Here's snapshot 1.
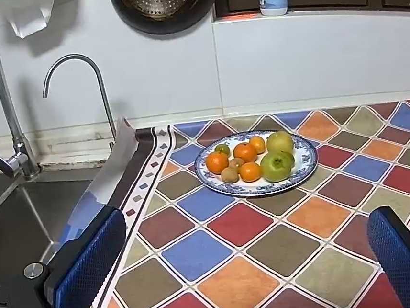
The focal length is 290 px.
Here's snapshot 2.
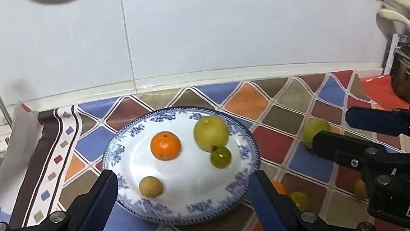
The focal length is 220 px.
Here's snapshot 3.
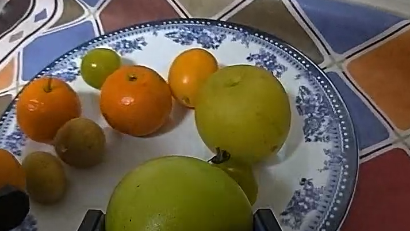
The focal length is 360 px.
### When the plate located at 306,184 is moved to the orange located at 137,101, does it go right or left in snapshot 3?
left

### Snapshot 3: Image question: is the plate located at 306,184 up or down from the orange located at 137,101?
down

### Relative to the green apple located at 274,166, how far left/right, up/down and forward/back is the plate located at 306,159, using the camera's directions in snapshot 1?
right: 0.063m; up: 0.003m; forward: 0.059m

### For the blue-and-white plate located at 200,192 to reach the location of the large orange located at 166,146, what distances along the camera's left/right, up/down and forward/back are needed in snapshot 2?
left: 0.043m; up: 0.051m; forward: 0.035m

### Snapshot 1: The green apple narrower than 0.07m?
yes

